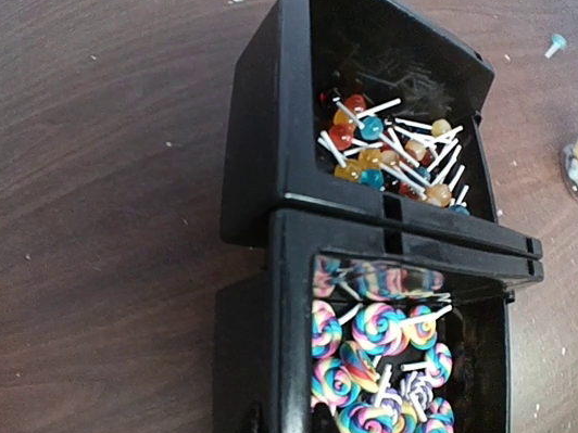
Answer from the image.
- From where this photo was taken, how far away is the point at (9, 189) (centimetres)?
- 22.2cm
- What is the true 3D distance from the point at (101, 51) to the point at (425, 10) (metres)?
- 0.284m
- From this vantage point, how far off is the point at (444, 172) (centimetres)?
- 21.8cm
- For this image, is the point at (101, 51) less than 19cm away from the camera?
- no
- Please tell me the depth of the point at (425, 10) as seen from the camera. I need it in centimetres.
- 28.6cm
